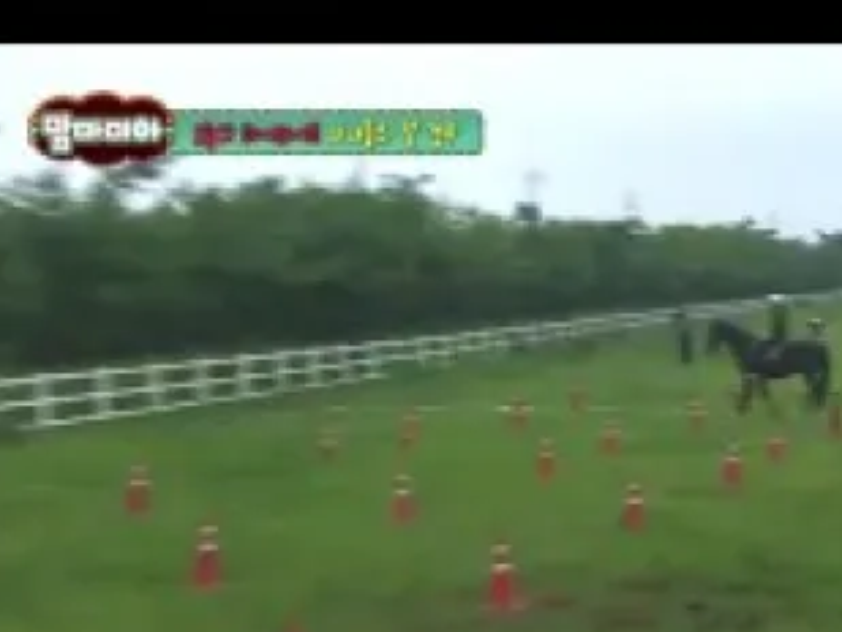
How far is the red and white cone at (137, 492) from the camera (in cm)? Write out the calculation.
Edge pixels: (138, 464), (136, 513)
Actual span ≈ 32.2 cm
Span in the image = √((138 - 136)² + (513 - 464)²) = 49 px
Focal length ≈ 1780 px
Depth = focal length · actual span / span in the image = 1780 · 32.2 / 49 = 1169.7 cm
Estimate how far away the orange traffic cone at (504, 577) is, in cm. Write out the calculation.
Edge pixels: (502, 542), (502, 611)
Actual span ≈ 32.7 cm
Span in the image = 611 - 542 = 69 px
Depth = focal length · actual span / span in the image = 1780 · 32.7 / 69 = 843.6 cm
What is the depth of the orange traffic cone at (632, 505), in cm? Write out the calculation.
Edge pixels: (635, 484), (631, 531)
Actual span ≈ 29.8 cm
Span in the image = √((635 - 631)² + (531 - 484)²) = 47 px
Depth = focal length · actual span / span in the image = 1780 · 29.8 / 47 = 1128.6 cm
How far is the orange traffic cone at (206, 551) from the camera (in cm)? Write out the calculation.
Edge pixels: (206, 523), (206, 587)
Actual span ≈ 32.1 cm
Span in the image = 587 - 523 = 64 px
Depth = focal length · actual span / span in the image = 1780 · 32.1 / 64 = 892.8 cm
